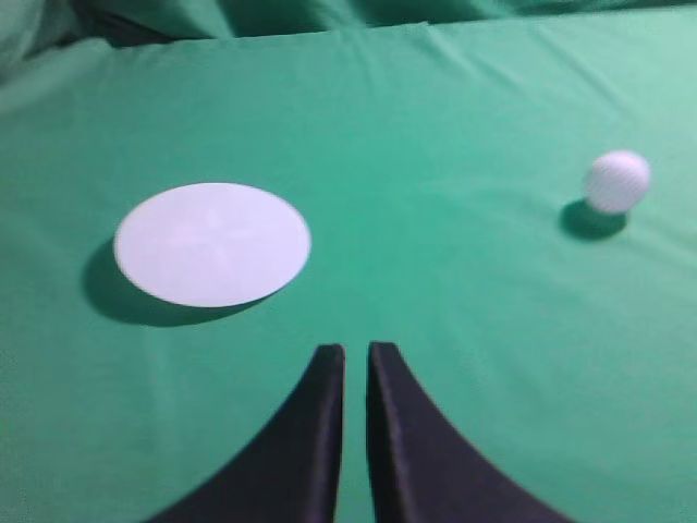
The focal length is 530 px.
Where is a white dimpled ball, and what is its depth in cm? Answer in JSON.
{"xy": [618, 180], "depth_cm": 35.7}
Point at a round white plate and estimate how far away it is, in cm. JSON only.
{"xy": [202, 244], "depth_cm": 34.2}
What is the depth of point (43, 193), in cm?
40.0
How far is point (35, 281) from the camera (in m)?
0.326
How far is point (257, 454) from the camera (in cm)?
7.5
